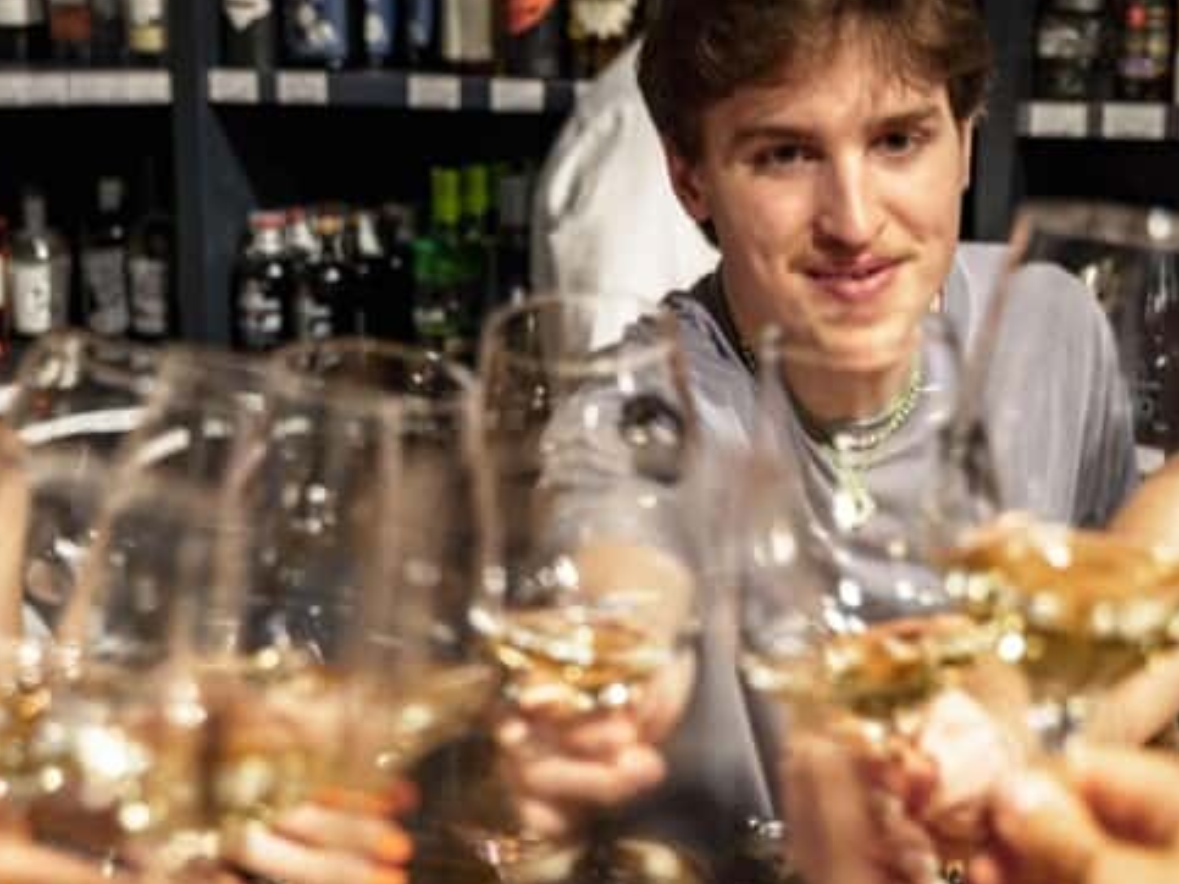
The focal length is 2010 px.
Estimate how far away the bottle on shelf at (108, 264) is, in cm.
334.6
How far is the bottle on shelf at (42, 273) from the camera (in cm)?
327.5
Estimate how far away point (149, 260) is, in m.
3.35
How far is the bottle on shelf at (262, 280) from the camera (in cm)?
329.1
